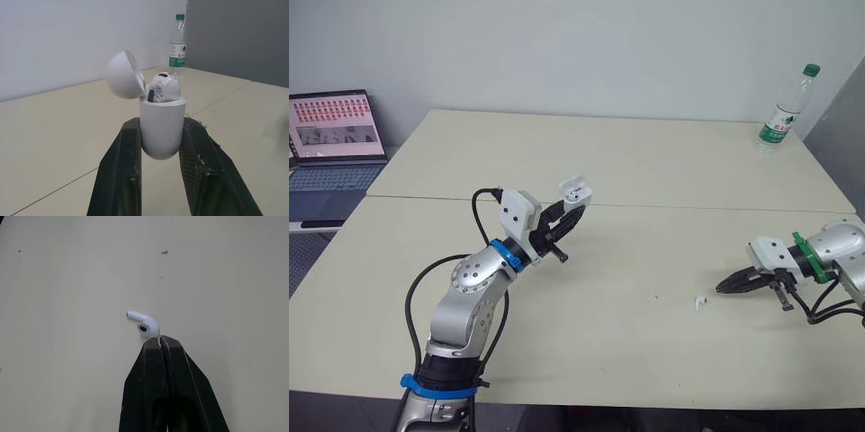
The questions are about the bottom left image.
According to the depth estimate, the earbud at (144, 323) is 134mm from the camera.
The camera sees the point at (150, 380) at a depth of 62mm.
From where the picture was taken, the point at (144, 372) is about 65mm away.
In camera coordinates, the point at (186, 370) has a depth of 65mm.
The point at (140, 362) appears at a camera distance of 72mm.
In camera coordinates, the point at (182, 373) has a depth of 63mm.
